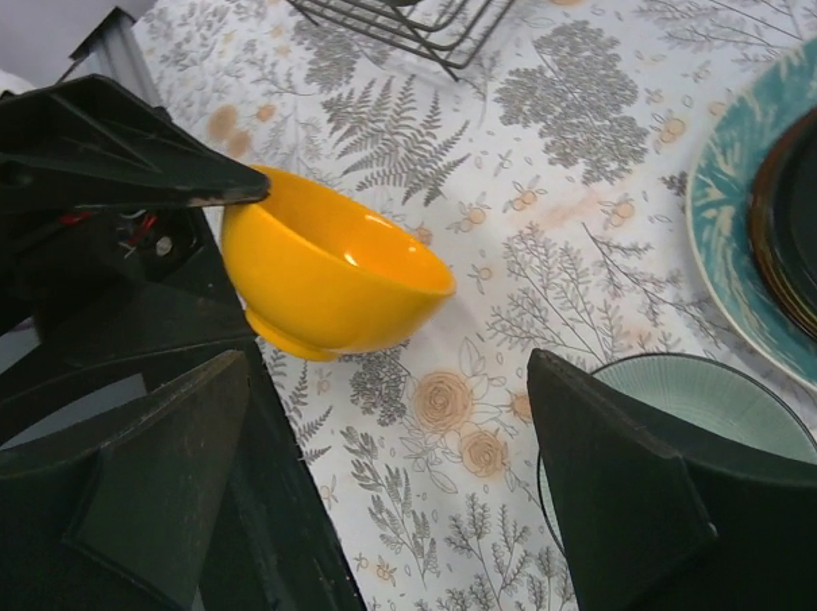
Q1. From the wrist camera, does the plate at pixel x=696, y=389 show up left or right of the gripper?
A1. The lateral correction needed for the plate at pixel x=696, y=389 is to the right.

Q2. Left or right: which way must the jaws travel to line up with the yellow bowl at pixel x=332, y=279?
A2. Aligning the TCP with the yellow bowl at pixel x=332, y=279 requires a shift to the left.

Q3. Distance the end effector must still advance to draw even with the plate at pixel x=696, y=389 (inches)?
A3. Projected onto the approach axis, the distance from the fingertips to the plate at pixel x=696, y=389 comes to 1.7 inches.

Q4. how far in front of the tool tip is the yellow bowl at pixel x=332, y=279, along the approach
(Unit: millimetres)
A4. The yellow bowl at pixel x=332, y=279 lies ahead of the gripper tips, along the gripper axis, by 44 millimetres.

